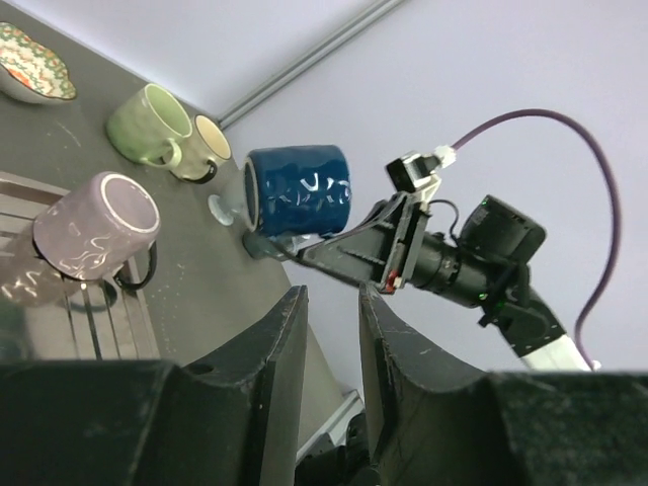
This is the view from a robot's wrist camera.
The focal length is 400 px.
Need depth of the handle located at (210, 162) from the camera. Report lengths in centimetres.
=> 64.7
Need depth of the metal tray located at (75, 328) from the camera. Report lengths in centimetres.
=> 37.9
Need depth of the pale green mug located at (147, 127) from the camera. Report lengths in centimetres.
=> 54.5
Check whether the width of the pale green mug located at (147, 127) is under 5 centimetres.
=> No.
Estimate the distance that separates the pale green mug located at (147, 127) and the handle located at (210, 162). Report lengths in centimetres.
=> 12.1
